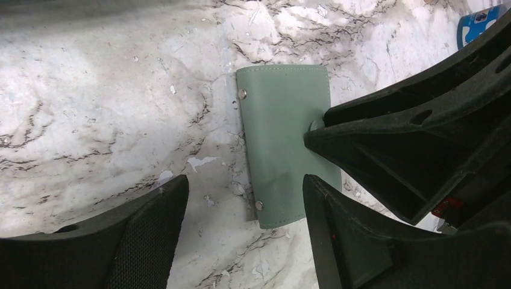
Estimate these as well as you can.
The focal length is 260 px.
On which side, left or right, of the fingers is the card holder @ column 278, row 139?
right
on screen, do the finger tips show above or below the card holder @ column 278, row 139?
below
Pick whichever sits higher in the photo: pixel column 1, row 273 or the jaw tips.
the jaw tips
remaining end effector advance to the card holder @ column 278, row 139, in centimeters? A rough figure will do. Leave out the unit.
3
